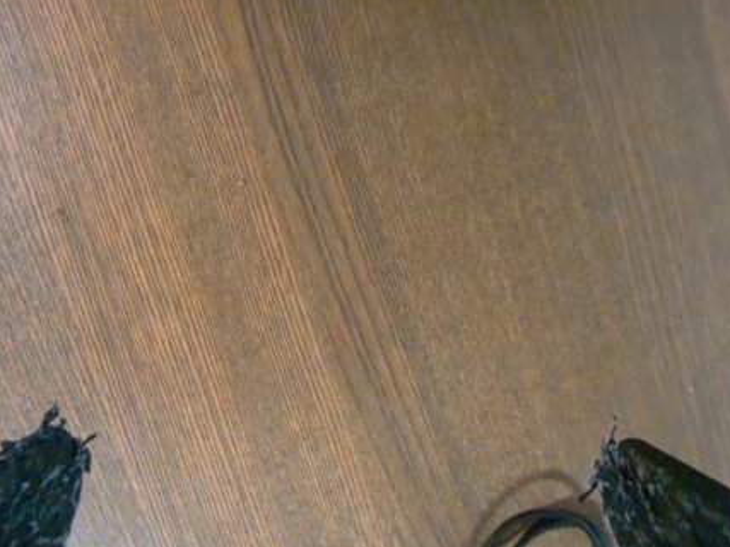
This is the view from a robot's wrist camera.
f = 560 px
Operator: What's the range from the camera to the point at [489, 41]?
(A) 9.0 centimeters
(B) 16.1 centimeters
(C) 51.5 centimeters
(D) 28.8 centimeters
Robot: D
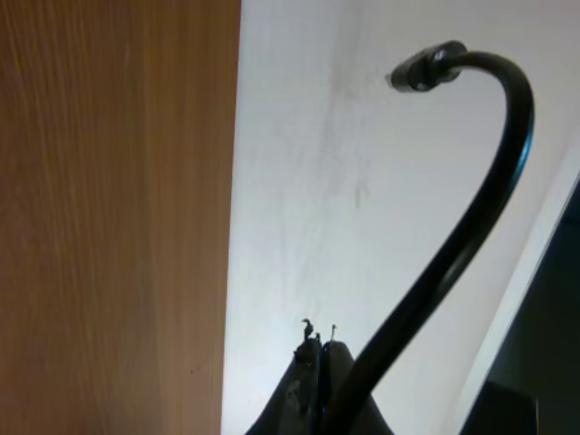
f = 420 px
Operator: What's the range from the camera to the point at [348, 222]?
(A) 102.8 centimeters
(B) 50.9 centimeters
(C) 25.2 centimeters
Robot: B
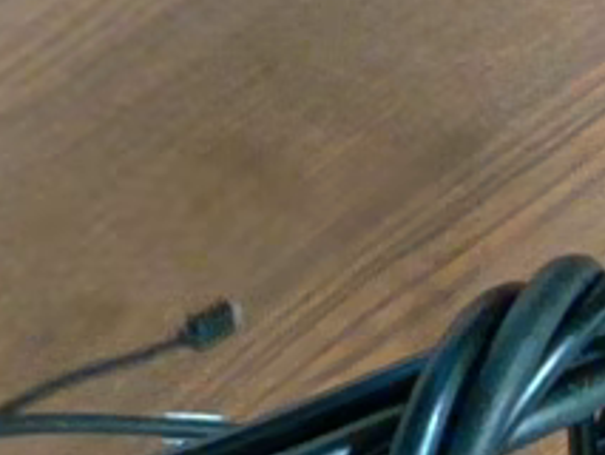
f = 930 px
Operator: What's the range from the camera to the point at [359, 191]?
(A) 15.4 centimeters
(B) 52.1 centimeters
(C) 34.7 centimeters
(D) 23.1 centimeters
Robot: C
